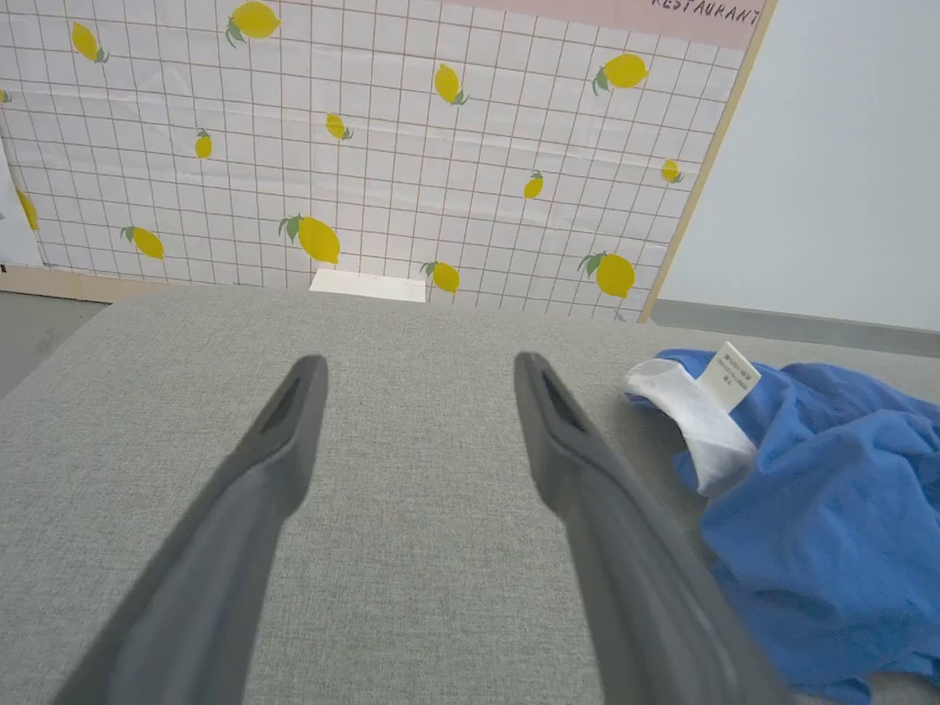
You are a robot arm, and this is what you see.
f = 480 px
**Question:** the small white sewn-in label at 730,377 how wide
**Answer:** 2.3 cm

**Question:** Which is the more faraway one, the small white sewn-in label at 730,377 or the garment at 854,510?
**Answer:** the small white sewn-in label

